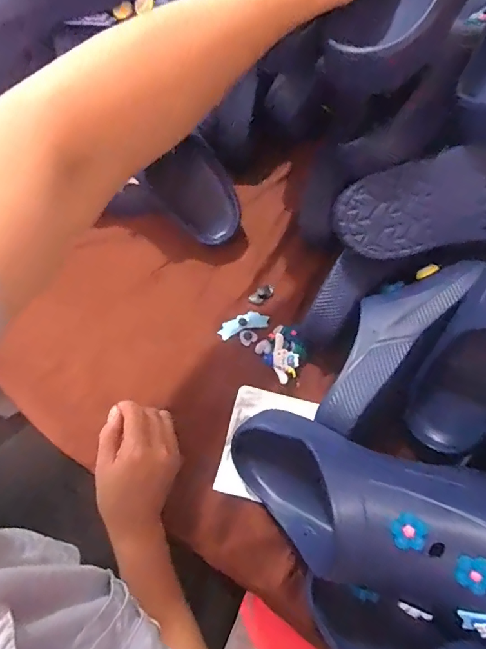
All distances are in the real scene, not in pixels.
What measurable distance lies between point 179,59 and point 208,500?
1.331 feet

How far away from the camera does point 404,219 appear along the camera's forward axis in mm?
431

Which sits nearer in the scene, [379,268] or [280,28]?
[280,28]

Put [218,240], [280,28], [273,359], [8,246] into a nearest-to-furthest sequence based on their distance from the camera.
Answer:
1. [8,246]
2. [280,28]
3. [273,359]
4. [218,240]

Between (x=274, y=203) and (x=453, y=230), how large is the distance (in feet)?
0.845

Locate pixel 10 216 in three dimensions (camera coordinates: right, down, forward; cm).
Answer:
(-12.2, -5.7, 23.1)

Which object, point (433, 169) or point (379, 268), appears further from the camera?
point (379, 268)

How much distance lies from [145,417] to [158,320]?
150 mm

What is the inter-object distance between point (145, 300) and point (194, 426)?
171mm

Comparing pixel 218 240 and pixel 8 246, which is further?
pixel 218 240

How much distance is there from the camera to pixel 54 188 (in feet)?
0.817

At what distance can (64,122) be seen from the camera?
24.0 cm

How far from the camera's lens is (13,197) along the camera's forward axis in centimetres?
23.0

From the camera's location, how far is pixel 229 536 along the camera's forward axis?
46.2 cm

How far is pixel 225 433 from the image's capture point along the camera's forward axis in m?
0.500

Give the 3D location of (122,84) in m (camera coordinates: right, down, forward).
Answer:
(-0.071, -0.142, 0.260)

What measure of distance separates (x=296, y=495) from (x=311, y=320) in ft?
0.606

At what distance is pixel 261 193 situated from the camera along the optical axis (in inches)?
24.62

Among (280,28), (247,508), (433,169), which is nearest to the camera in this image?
(280,28)

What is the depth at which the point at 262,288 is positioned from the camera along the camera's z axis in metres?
0.573

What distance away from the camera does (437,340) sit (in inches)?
17.37

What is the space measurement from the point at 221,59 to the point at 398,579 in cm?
40.2

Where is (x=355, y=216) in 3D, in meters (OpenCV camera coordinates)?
(0.111, -0.107, 0.435)
